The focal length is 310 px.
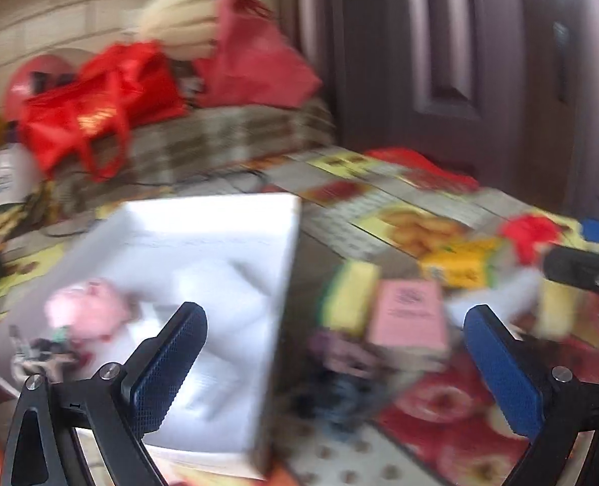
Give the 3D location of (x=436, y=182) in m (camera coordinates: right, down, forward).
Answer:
(0.221, -0.096, 0.462)

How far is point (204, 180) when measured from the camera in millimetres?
589

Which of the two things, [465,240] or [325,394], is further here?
[465,240]

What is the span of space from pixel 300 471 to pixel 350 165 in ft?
1.725

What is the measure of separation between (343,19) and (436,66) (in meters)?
0.283

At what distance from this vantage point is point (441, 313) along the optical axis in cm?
19.0

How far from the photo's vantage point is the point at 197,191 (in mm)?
542

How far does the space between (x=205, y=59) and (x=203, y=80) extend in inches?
2.49

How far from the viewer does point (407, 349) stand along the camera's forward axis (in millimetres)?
174

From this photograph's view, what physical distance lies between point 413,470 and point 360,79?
0.885 meters

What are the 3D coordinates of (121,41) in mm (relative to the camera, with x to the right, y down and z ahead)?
(-586, -609, 708)

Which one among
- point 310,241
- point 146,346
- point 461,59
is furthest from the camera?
point 461,59

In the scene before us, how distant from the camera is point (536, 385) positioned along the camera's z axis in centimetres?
5.5

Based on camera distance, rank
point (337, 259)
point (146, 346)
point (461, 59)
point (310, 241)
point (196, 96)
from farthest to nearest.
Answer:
point (196, 96) > point (461, 59) > point (310, 241) > point (337, 259) > point (146, 346)

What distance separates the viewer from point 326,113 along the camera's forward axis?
768 mm

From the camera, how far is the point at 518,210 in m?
0.350

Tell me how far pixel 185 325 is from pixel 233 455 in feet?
0.203

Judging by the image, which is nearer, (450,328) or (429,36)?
(450,328)

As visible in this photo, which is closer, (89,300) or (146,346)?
(146,346)

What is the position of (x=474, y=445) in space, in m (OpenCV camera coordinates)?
(0.091, 0.115, 0.124)

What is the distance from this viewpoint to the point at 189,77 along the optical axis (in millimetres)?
747

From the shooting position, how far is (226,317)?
233mm

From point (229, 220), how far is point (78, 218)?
34.9 centimetres
